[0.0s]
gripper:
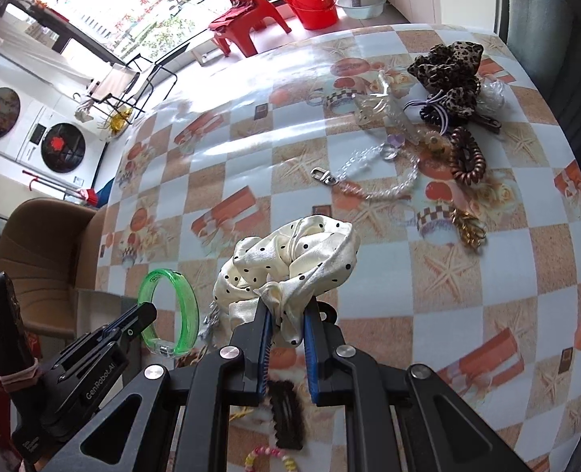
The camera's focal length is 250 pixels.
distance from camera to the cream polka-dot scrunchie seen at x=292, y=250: 13.3 centimeters
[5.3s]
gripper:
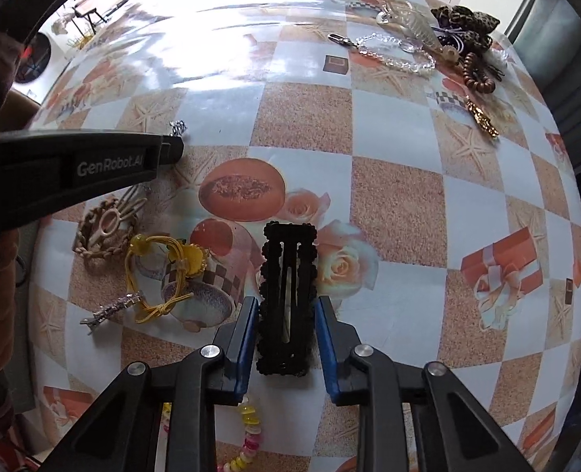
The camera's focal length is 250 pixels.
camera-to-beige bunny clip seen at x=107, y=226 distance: 13.8 centimeters
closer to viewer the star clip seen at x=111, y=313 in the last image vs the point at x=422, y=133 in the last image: the star clip seen at x=111, y=313 in the last image
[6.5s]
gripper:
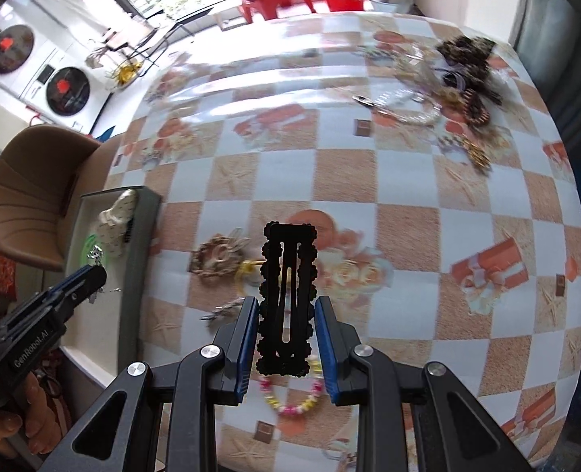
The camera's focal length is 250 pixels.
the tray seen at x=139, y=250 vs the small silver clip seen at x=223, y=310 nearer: the small silver clip
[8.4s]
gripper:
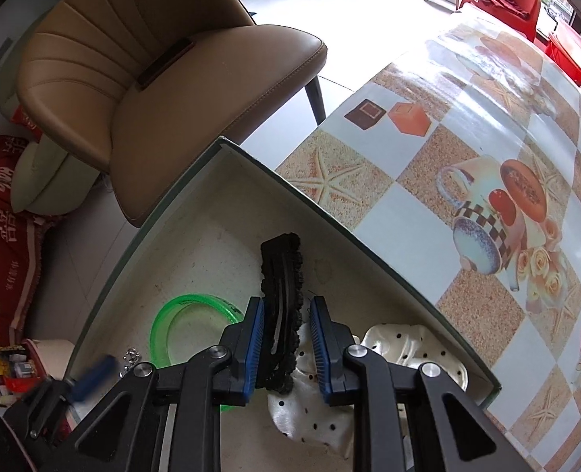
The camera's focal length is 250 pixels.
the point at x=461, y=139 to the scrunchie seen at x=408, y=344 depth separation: 3.3 centimeters
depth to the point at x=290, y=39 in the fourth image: 36.4 centimeters
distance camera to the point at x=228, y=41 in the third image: 38.0 centimeters
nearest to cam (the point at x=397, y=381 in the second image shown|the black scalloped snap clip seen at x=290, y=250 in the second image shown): the point at x=397, y=381 in the second image shown
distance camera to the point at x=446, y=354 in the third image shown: 18.2 centimeters
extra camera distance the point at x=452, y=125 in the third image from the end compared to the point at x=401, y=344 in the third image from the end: 3.4 centimeters
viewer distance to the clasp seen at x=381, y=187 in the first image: 22.4 centimeters
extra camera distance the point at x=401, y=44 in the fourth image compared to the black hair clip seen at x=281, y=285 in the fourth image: 70.5 centimeters
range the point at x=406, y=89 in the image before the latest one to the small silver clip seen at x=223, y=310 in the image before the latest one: 35.6 centimeters
